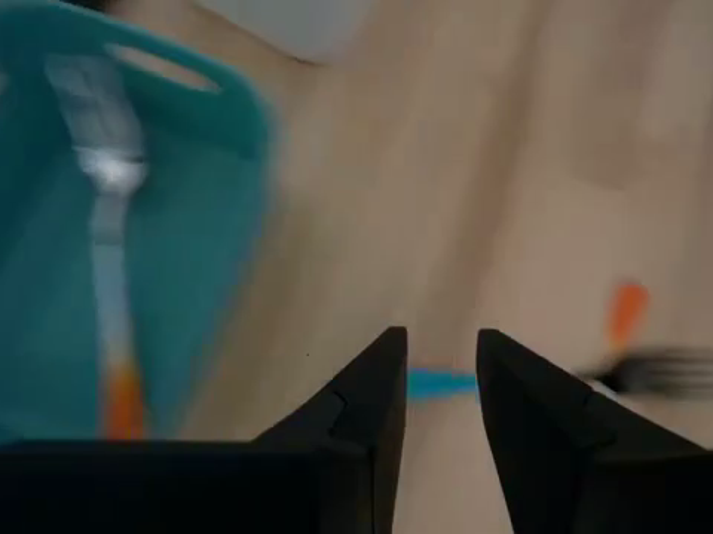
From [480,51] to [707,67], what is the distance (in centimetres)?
16.0

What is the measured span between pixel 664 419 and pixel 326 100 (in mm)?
277

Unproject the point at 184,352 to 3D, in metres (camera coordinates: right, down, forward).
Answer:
(-0.091, 0.046, 0.267)

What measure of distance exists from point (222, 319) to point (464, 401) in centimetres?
14.1

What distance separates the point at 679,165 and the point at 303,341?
0.859ft

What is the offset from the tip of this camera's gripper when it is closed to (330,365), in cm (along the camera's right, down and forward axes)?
(-3.5, 3.4, 16.0)

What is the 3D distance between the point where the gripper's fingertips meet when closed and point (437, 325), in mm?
167

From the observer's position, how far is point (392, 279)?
277mm

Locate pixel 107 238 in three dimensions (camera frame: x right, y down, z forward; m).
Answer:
(-0.135, -0.016, 0.278)

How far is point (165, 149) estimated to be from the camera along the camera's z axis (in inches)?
11.31

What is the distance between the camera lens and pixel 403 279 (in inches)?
10.91

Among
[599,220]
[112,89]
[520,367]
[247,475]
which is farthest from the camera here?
[599,220]

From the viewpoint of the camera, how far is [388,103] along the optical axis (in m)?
0.298

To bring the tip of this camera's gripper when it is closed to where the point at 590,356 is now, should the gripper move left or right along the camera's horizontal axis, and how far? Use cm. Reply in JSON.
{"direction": "right", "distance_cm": 11.5}

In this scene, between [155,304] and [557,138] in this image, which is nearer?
[155,304]

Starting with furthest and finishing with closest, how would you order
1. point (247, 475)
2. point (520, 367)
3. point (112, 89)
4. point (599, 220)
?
point (599, 220)
point (112, 89)
point (520, 367)
point (247, 475)

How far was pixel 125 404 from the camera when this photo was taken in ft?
0.835

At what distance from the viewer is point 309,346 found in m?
0.270

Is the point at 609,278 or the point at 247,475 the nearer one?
the point at 247,475

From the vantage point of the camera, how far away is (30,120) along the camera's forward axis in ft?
0.844

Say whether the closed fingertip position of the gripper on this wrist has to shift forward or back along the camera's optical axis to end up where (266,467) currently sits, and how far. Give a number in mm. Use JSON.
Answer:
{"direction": "back", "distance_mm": 73}

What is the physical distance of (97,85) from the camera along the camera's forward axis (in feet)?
0.827

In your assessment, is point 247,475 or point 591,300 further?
point 591,300

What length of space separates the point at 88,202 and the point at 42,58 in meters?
0.074

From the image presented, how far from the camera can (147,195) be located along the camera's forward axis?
0.283 m

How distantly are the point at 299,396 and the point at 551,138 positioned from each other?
21.9 cm

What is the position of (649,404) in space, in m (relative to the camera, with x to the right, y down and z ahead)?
(0.171, 0.080, 0.261)
